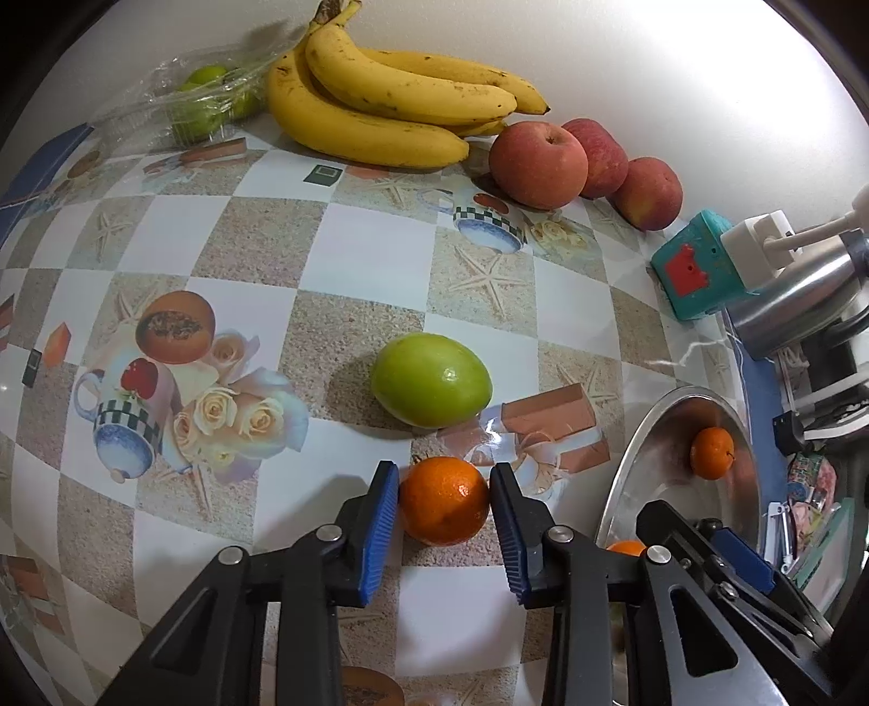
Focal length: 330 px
Operator: To end up at the steel bowl at <653, 469>, should the green fruit at <429, 380> be nudged left or right?
Robot: right
Operator: To drag the green fruit at <429, 380> across to the orange at <445, 493>, does it go up or down in the image?
Robot: down
Operator: Is the green fruit at <429, 380> narrow enough to fit in a gripper that opens to 100 mm? Return a boolean.
Robot: true
Operator: The orange at <445, 493> stays put; if you carried the steel bowl at <653, 469> there, would you move it right or left across the image?
Robot: left
Operator: With the orange at <445, 493> as the destination, does the steel bowl at <653, 469> travel closer to the camera or farther from the camera?
Robot: closer
Operator: The green fruit at <429, 380> is the target. Does the steel bowl at <653, 469> need to go farther from the camera or closer to it to reach it? Answer with one word.
Robot: closer
